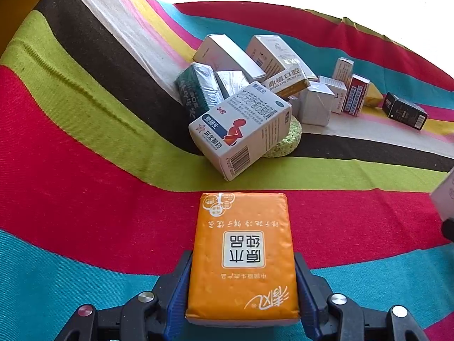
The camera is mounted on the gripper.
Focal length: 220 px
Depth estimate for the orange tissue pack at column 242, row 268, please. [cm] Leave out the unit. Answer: 9.6
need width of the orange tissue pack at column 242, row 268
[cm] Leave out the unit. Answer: 4.9
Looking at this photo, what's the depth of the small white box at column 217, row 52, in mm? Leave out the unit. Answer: 211
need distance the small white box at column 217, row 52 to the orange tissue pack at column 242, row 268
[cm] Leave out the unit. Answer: 23.5
